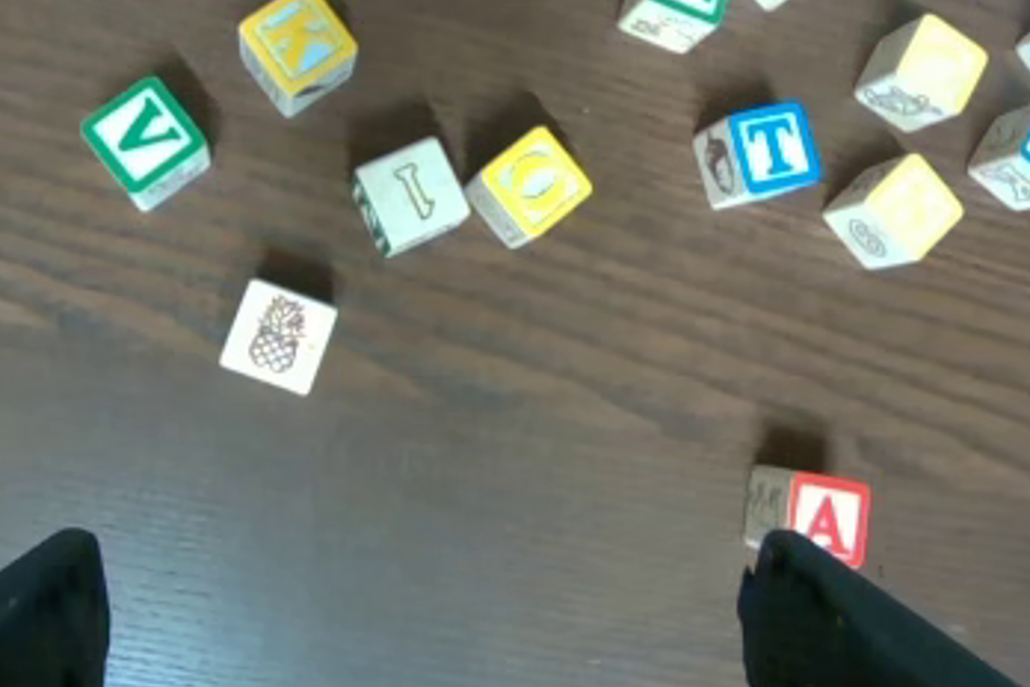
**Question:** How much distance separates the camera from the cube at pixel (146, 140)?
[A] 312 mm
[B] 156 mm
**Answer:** A

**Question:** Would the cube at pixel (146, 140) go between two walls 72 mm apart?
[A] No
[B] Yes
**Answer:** B

